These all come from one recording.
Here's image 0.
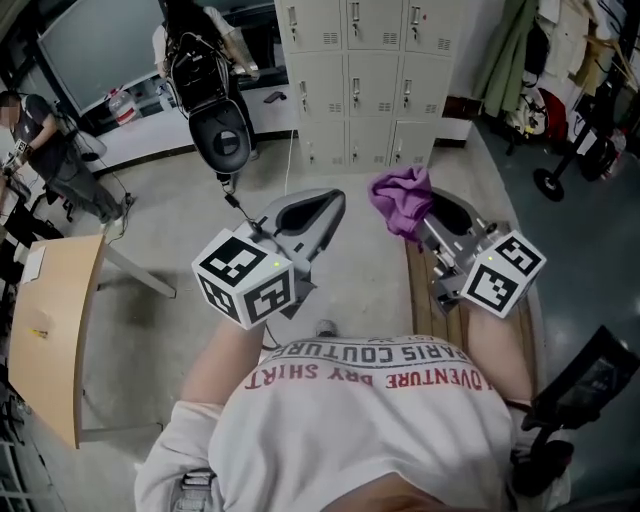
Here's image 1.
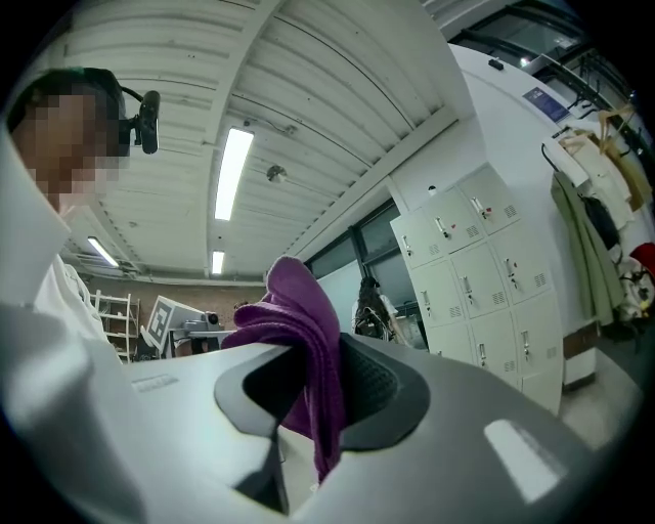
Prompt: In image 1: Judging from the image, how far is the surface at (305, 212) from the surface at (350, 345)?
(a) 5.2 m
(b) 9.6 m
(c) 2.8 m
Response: c

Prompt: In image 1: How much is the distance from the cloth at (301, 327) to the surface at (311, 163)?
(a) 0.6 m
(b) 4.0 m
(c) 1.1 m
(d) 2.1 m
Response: d

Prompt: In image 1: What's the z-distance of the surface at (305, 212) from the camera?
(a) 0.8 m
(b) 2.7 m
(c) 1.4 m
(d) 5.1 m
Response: b

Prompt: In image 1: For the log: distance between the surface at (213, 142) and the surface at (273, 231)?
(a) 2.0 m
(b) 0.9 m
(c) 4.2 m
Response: a

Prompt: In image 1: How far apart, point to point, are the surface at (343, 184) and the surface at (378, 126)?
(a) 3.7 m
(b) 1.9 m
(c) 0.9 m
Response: c

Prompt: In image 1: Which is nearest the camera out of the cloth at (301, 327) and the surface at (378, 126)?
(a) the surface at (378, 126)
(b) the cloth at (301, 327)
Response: b

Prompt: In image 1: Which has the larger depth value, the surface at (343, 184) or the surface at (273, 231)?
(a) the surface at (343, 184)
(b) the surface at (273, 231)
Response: b

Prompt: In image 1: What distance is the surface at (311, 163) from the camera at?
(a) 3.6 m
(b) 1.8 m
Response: b

